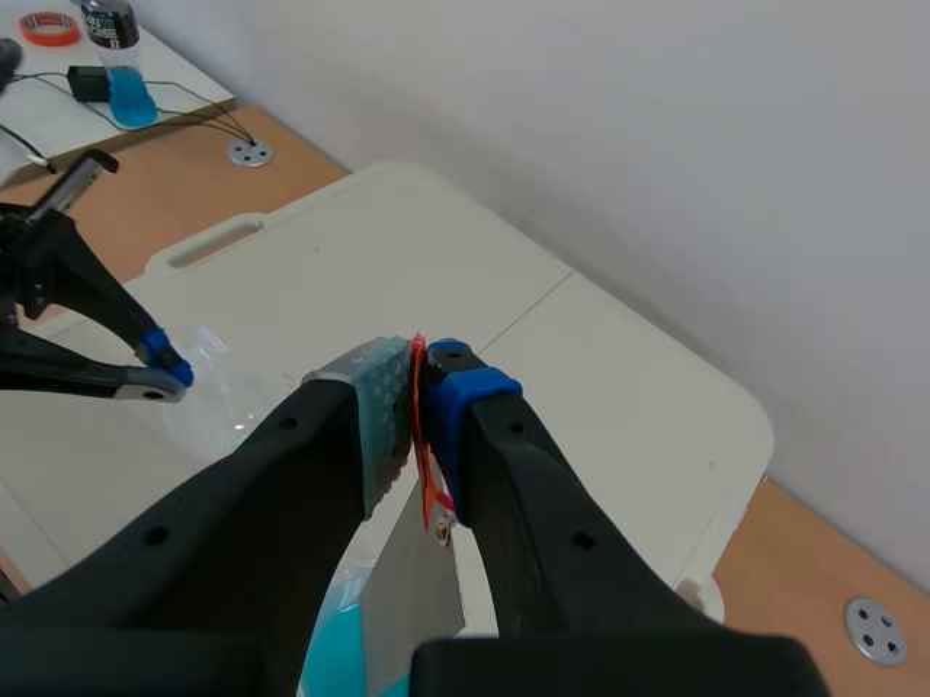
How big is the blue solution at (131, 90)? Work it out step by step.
Real size ≈ 9.2 cm
Endpoints: (131, 67), (133, 127)
Size in pixels = √((133 - 131)² + (127 - 67)²) = 60 px
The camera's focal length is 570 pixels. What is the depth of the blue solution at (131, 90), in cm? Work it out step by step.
Depth = focal length · real size / size in pixels = 570 · 9.2 / 60 = 87.4 cm
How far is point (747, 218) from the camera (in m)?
0.628
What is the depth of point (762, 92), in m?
0.549
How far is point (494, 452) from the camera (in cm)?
8.4
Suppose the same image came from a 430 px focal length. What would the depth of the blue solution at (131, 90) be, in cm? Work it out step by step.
Depth = focal length · real size / size in pixels = 430 · 9.2 / 60 = 65.9 cm
